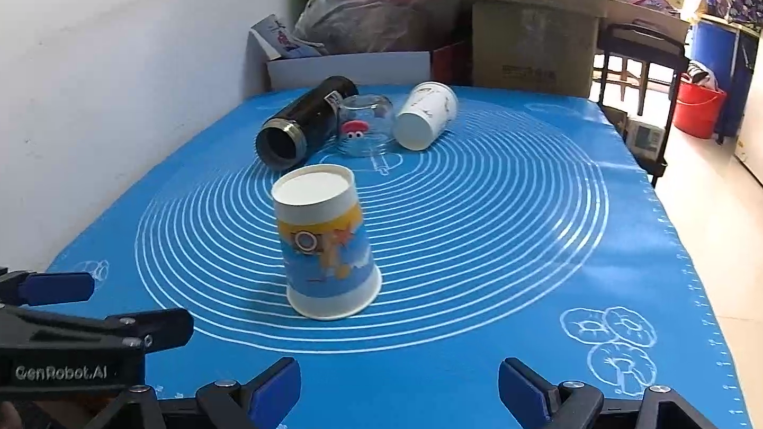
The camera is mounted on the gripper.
Measured side to side, is the white paper cup at (332, 270) larger than 27 millimetres? (Y/N)
Y
Give the depth of the white paper cup at (332, 270) relative to the camera. (in millimetres)
Approximately 239 millimetres.
The white paper cup at (332, 270) — how long is it in millimetres?
Around 101 millimetres, longest side.
